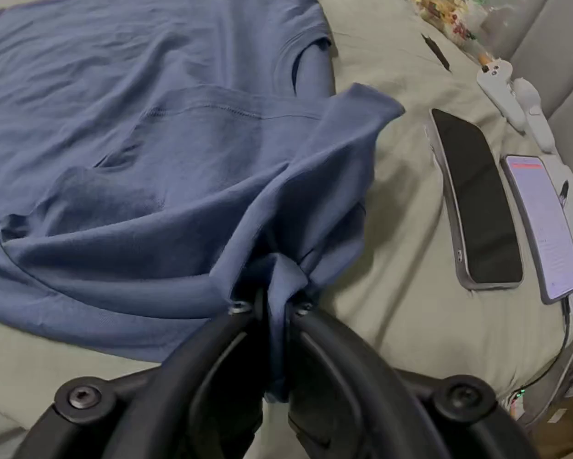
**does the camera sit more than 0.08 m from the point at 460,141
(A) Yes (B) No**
A

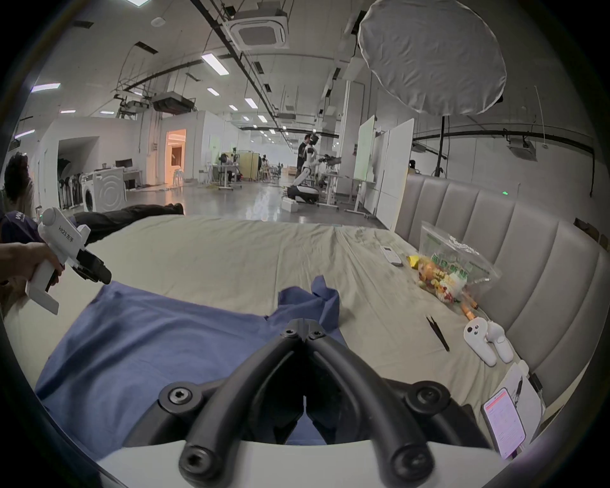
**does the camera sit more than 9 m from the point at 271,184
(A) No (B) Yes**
A

